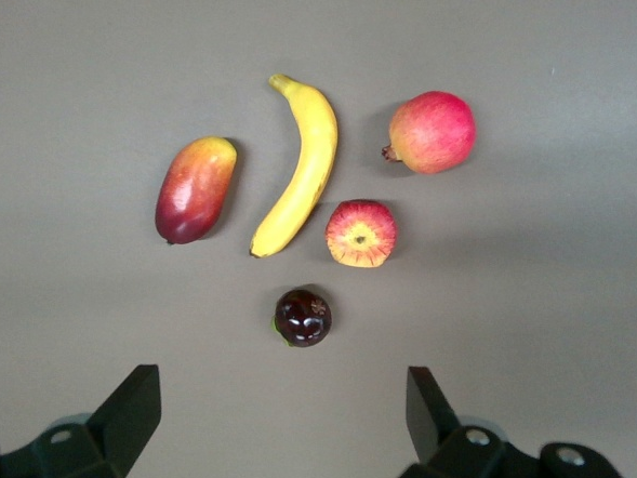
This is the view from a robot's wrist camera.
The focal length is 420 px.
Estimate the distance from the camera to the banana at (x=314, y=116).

0.409 metres.

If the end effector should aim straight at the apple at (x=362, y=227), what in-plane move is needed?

0.059 metres to the right, 0.044 metres up.

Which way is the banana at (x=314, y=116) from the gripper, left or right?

Right.

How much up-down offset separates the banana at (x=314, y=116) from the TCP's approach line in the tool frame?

0.151 metres up.

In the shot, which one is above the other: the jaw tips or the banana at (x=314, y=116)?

The banana at (x=314, y=116).

